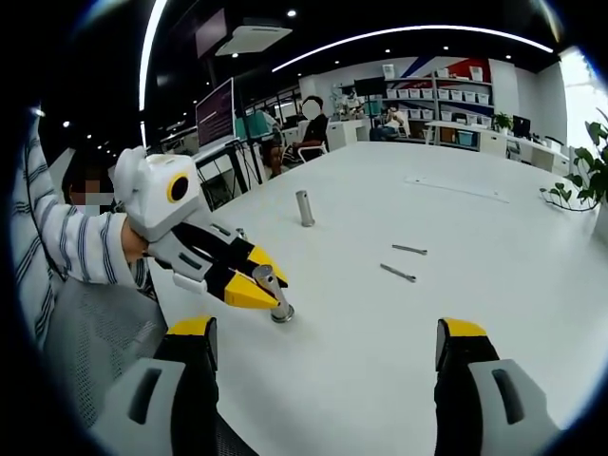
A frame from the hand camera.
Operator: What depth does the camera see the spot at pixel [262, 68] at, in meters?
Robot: 1.370 m
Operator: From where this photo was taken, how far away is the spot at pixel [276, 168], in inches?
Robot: 90.7 in
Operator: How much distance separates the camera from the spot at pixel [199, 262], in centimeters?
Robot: 15.2 cm
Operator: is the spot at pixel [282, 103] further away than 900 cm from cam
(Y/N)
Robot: N
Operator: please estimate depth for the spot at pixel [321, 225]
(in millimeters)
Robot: 364 mm
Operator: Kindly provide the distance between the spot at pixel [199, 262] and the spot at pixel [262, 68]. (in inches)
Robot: 79.4 in
